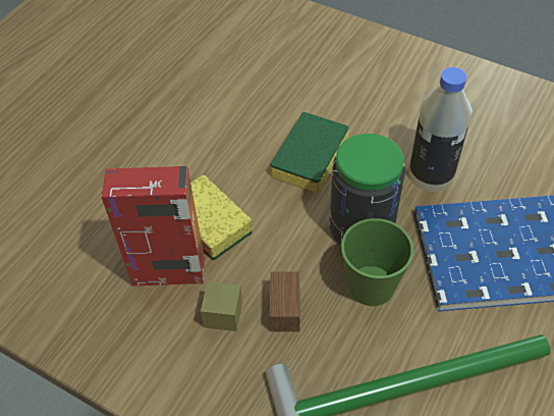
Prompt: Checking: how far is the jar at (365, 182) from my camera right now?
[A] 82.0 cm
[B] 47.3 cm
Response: A

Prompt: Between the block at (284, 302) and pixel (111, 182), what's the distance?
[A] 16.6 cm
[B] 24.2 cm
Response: B

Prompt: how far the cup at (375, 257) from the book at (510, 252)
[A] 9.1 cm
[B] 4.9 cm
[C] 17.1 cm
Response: C

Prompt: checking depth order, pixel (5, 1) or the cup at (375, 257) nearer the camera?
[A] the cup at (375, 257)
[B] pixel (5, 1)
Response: A

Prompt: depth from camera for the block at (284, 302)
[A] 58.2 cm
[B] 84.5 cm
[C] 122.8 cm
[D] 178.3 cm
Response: B

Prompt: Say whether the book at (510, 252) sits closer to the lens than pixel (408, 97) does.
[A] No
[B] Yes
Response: B

